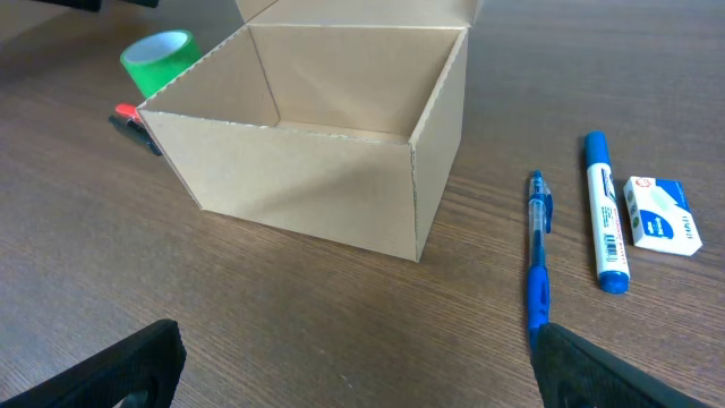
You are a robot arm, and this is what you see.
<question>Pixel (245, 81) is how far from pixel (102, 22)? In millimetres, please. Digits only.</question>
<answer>621</answer>
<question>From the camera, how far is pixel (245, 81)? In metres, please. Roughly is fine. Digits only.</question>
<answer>0.32</answer>
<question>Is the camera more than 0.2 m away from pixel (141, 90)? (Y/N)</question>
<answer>Y</answer>
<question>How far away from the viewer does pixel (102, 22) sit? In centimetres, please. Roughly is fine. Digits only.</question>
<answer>72</answer>
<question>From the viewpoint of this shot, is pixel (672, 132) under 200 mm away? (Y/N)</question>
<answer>N</answer>
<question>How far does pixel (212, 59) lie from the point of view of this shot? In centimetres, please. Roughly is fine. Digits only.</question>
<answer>29</answer>
